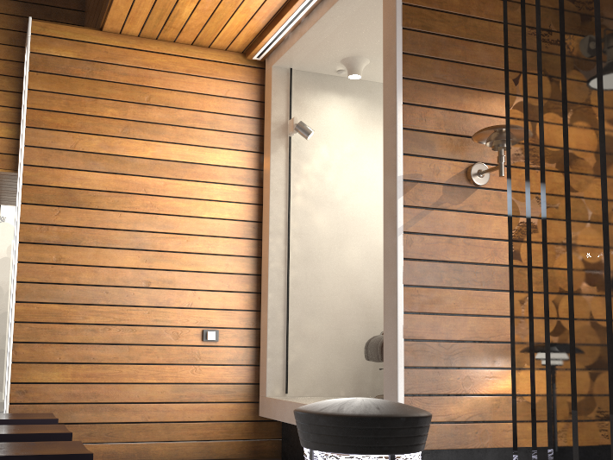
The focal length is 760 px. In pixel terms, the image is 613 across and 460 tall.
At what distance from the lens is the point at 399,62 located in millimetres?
3994

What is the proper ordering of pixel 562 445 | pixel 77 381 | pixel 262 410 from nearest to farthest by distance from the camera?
pixel 562 445, pixel 77 381, pixel 262 410

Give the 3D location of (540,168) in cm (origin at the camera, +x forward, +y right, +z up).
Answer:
(132, 39, 10)

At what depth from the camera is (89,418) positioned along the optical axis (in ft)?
16.6

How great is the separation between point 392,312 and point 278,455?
2221 millimetres

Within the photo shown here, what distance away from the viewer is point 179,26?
5428mm

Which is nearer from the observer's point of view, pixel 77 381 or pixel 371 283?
pixel 77 381

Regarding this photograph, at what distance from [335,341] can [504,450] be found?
71.2 inches

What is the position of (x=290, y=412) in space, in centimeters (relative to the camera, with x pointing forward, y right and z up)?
(495, -10, -119)

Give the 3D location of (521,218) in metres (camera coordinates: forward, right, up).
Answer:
(1.39, 0.38, 0.02)

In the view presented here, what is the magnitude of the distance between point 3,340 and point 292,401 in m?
5.11

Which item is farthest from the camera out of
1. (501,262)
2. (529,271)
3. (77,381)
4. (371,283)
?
(371,283)

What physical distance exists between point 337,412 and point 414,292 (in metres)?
2.48

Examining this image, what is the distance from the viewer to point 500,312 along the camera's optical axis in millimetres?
4018

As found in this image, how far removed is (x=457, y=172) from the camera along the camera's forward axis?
4.04 meters

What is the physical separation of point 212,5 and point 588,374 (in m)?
4.39

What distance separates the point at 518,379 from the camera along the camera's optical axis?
134 centimetres

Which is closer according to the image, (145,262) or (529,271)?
(529,271)

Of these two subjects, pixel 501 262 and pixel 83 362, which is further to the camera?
pixel 83 362

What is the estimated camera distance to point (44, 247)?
5.12 metres

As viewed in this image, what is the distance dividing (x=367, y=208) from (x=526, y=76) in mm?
4560

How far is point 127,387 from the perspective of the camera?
5.20 metres

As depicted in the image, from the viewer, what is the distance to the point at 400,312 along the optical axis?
3788 millimetres
